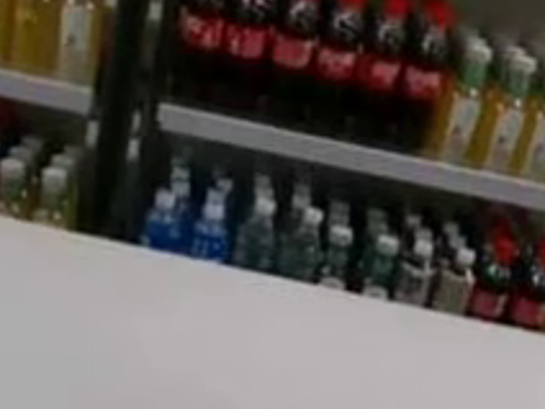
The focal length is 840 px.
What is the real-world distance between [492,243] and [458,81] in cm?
30.3

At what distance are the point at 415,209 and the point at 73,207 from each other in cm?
64.7

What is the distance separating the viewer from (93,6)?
1346mm

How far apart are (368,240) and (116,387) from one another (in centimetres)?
102.4

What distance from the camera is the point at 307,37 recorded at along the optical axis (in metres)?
1.37

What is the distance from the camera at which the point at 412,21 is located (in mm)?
1391

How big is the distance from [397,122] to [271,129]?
0.22 metres

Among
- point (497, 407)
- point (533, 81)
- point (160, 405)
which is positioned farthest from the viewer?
point (533, 81)

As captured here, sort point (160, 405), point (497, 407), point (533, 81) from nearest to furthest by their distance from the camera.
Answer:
point (160, 405) < point (497, 407) < point (533, 81)

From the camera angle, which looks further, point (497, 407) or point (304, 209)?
point (304, 209)

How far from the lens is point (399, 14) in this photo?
1.37 m

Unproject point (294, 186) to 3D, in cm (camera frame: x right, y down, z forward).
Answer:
(4.1, -3.0, 157.1)

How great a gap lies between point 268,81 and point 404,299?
44.5 centimetres

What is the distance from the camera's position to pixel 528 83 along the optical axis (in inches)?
54.40

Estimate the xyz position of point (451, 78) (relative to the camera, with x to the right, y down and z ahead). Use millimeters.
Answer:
(293, -203, 1399)

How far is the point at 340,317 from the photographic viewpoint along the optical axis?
634 mm

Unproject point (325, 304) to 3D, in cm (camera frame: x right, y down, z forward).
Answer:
(4.1, 7.8, 64.7)

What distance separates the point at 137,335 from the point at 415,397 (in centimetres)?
18.8

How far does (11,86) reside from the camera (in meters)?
1.33

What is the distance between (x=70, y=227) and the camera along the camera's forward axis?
1453 mm

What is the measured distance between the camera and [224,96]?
1.40 m

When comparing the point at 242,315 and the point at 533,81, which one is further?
the point at 533,81

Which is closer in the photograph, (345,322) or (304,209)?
(345,322)
